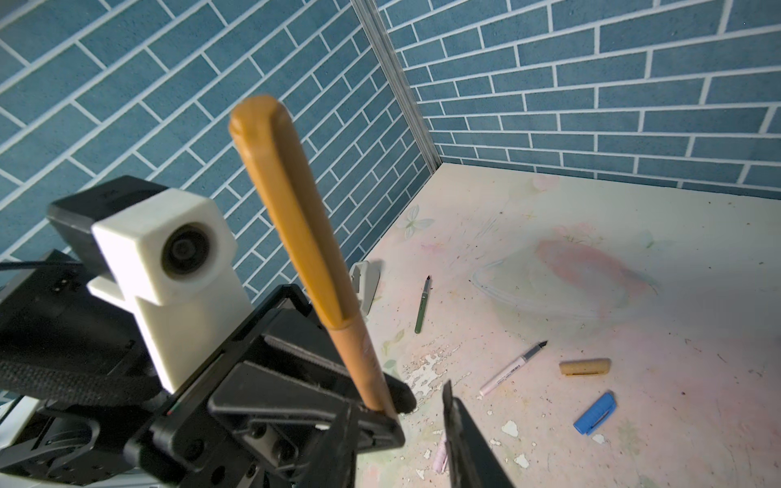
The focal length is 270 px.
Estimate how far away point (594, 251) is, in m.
0.464
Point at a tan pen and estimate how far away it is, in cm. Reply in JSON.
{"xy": [264, 134], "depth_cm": 5.1}
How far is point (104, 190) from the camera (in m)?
0.102
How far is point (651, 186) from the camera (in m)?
0.481
